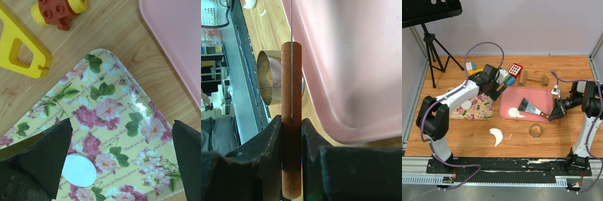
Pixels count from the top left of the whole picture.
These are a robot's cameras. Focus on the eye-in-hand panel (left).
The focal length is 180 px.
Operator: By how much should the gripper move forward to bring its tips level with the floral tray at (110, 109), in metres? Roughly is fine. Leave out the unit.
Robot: 0.06
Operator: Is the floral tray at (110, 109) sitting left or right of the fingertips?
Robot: left
